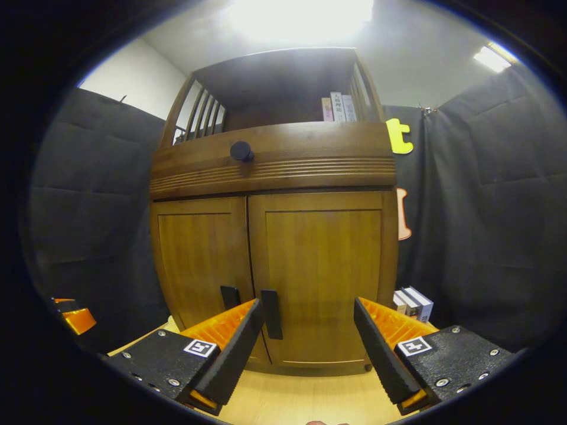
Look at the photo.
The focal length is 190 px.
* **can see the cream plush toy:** No
